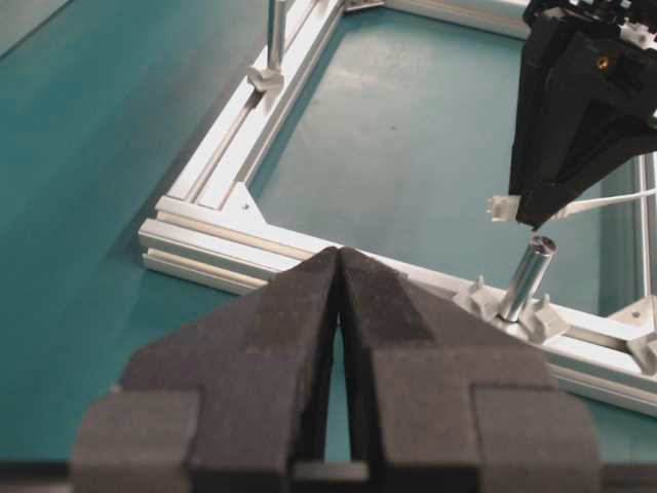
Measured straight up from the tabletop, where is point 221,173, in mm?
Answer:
23
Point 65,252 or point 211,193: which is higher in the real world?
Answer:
point 211,193
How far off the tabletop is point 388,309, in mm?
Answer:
222
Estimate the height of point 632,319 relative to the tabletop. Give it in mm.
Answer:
17
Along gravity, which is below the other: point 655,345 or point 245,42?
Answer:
point 245,42
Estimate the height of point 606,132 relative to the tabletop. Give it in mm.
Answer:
146
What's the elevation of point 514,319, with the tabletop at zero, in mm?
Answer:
25
